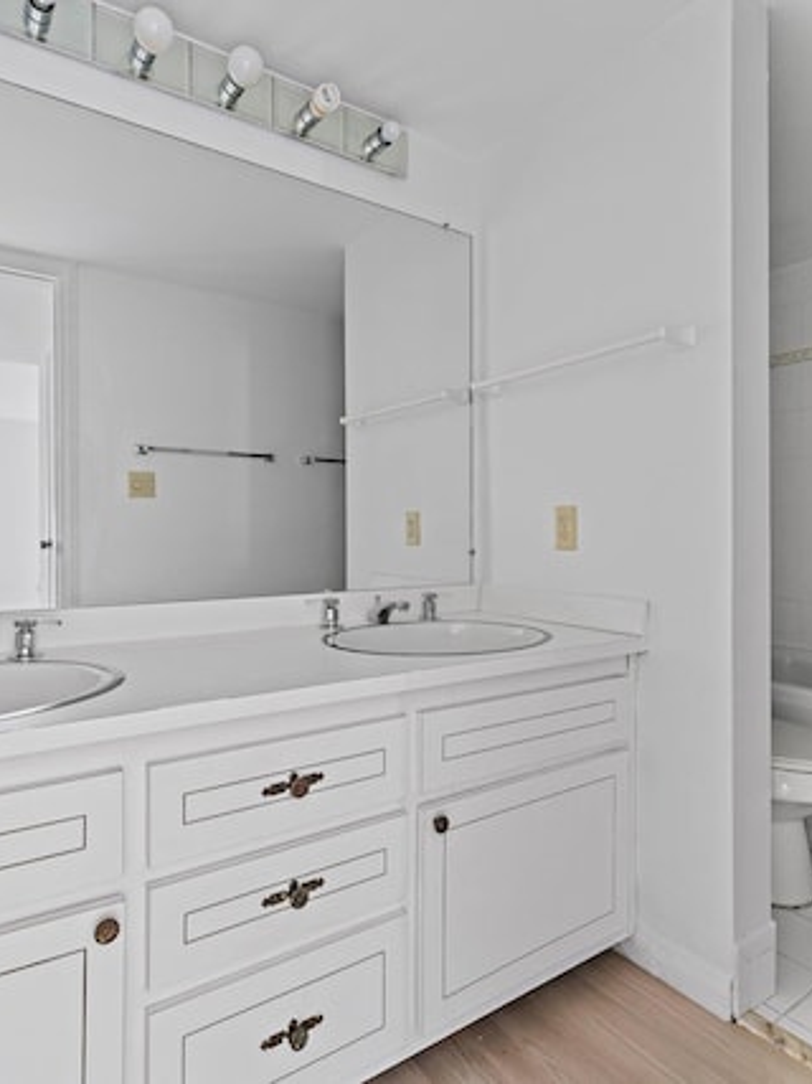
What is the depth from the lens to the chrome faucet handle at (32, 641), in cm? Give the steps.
Opposite edges: (12, 624), (61, 624)
Physical span across the line of sight ≈ 9.0 cm
Span in the image = 61 - 12 = 49 px
Focal length ≈ 710 px
Depth = focal length · physical span / span in the image = 710 · 9.0 / 49 = 130.4 cm
